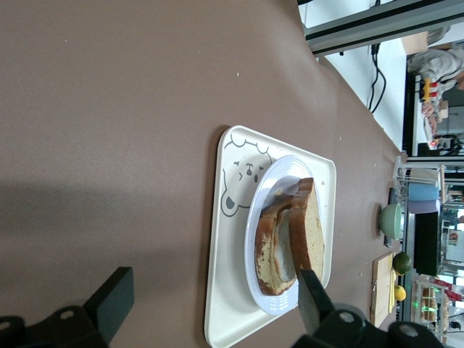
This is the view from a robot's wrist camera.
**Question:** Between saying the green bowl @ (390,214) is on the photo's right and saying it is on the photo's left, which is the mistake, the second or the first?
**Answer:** the second

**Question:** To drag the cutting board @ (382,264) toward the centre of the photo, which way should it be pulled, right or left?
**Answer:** left

